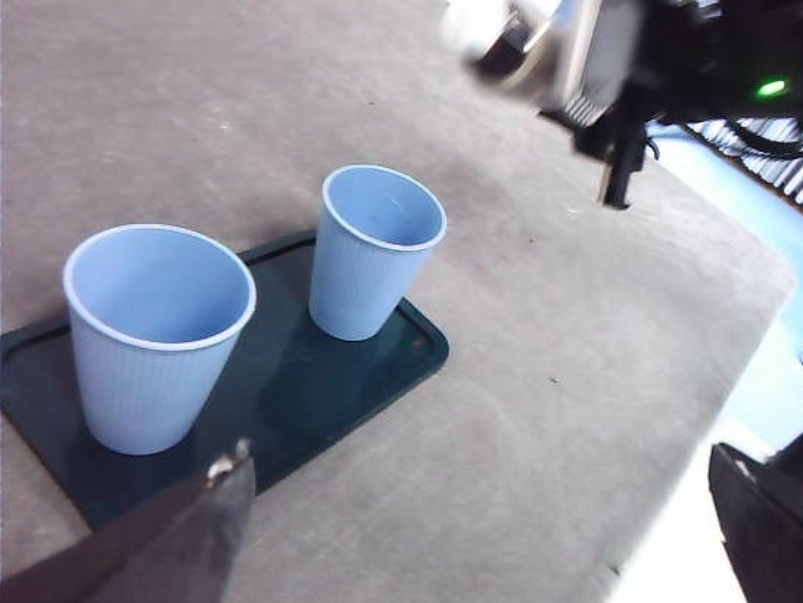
fingertip-to-blue cup at (364, 261) distance: 319 mm
